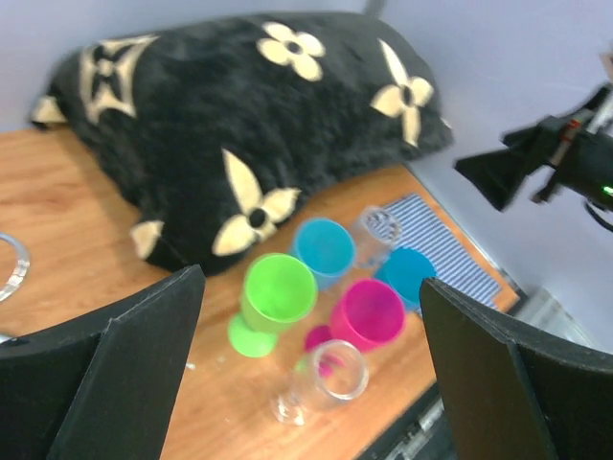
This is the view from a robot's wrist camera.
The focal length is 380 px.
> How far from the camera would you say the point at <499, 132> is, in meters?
Roughly 0.770m.
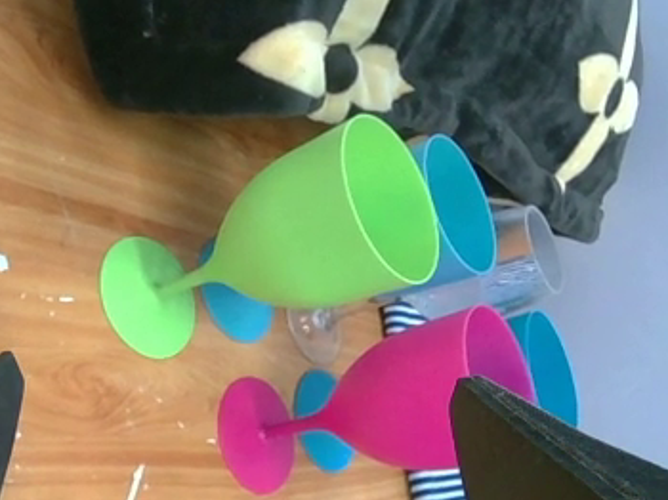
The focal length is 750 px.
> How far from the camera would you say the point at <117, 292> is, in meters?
Roughly 0.410m.
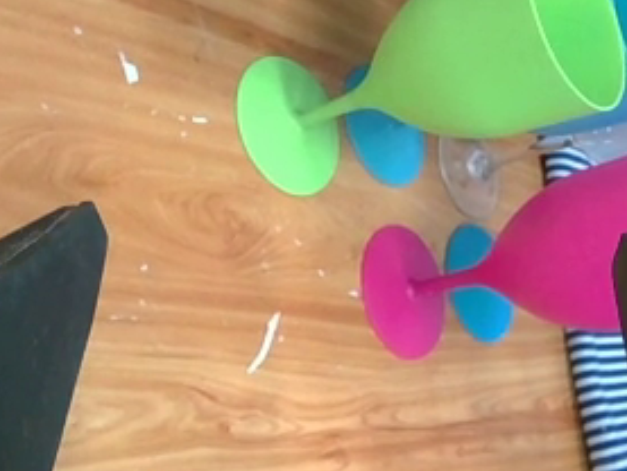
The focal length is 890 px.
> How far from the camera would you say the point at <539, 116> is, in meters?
Roughly 0.352m.
